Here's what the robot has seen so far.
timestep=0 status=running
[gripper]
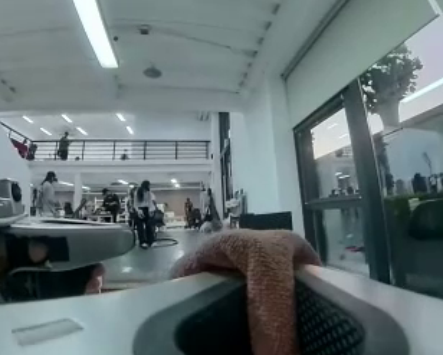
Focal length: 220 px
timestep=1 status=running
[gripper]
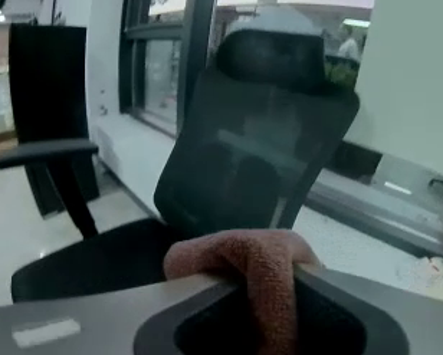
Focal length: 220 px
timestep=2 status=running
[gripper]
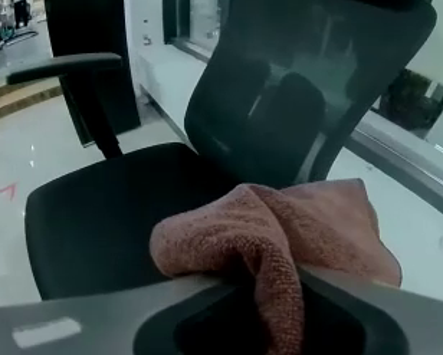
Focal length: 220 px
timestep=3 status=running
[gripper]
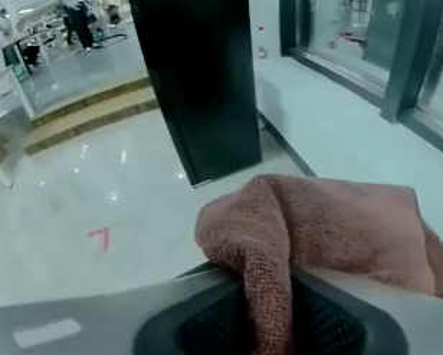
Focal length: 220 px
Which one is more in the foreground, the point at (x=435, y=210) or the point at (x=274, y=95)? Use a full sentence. Comparing the point at (x=435, y=210) with the point at (x=274, y=95), the nearer to the camera is the point at (x=435, y=210).
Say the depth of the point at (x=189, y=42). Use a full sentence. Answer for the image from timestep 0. Looking through the camera, the point at (x=189, y=42) is about 2.26m away.
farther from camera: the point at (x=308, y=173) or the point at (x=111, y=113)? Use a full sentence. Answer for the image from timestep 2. Measured from the camera, the farther of the point at (x=308, y=173) and the point at (x=111, y=113) is the point at (x=111, y=113).
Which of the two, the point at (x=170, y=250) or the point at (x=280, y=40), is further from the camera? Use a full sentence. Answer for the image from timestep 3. As for the point at (x=170, y=250) and the point at (x=280, y=40), the farther away is the point at (x=280, y=40).
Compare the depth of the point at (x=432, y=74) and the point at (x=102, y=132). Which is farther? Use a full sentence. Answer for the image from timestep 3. Comparing how far the point at (x=432, y=74) and the point at (x=102, y=132) are from the camera, the farther is the point at (x=102, y=132).
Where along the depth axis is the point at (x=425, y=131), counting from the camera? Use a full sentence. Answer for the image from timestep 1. Relative to the camera, the point at (x=425, y=131) sits at a depth of 0.38m.
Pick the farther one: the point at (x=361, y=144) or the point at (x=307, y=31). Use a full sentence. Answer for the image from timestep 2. Between the point at (x=361, y=144) and the point at (x=307, y=31), the object deeper in the scene is the point at (x=361, y=144).
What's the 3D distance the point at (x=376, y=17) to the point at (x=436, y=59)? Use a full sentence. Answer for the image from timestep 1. The Euclidean distance from the point at (x=376, y=17) to the point at (x=436, y=59) measures 0.21m.
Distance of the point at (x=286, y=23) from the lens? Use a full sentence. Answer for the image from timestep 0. The distance from the camera to the point at (x=286, y=23) is 1.63m.
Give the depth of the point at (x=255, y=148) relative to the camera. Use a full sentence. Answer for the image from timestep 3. The camera sees the point at (x=255, y=148) at a depth of 1.12m.
